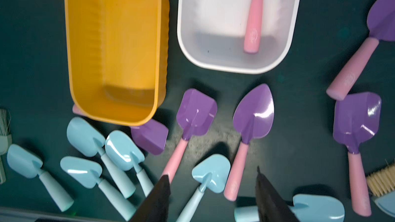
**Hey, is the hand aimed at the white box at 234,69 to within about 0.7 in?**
no

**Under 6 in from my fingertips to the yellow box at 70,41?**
no

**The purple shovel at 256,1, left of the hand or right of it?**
right

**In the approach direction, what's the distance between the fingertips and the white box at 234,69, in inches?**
6.8 in

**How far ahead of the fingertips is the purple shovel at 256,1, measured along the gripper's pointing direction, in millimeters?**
234 mm

